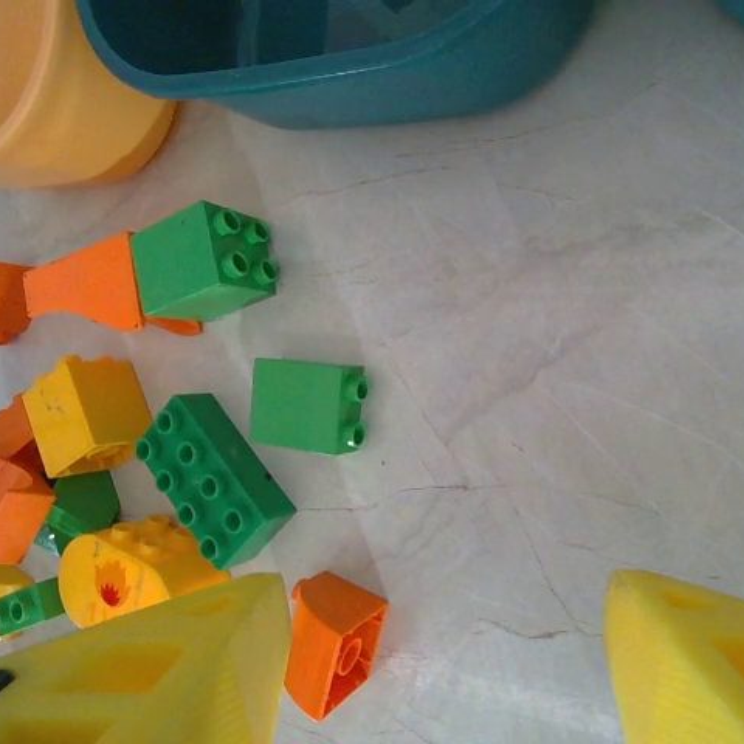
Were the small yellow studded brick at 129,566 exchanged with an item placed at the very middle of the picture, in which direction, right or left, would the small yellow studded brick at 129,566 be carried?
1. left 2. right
2.
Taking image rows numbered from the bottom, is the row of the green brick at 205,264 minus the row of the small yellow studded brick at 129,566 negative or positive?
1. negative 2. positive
2.
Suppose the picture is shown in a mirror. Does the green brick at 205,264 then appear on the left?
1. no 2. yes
1.
